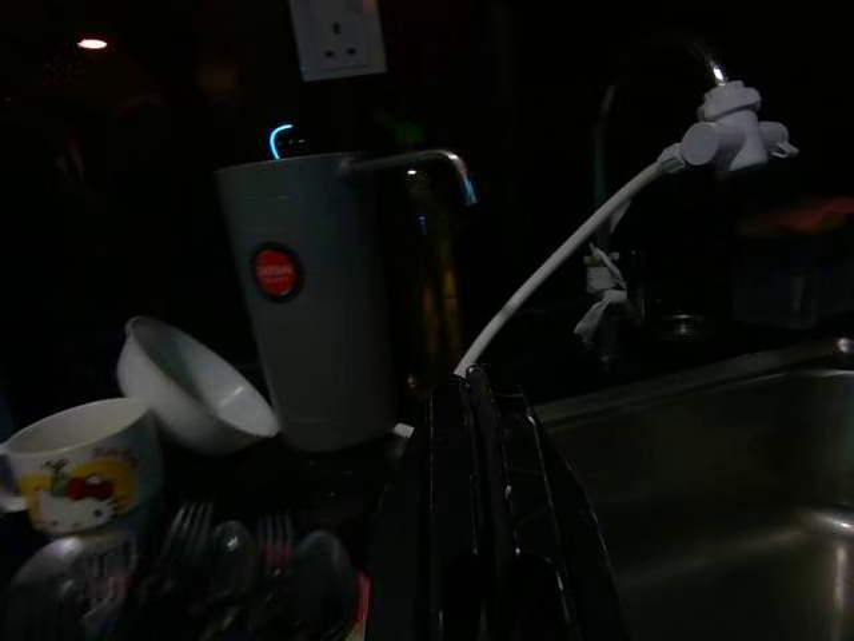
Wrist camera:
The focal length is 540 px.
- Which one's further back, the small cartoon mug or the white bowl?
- the white bowl
